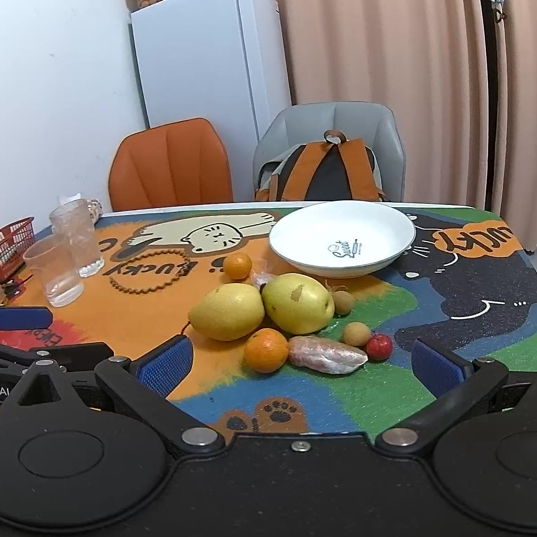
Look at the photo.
**Question:** If the red basket at x=15, y=244 were pushed sideways toward the image's middle, would it go left or right?
**Answer:** right

**Question:** Does a leftward nudge carry the small red fruit at x=378, y=347 away from the centre or toward the centre of the image?
**Answer:** toward the centre

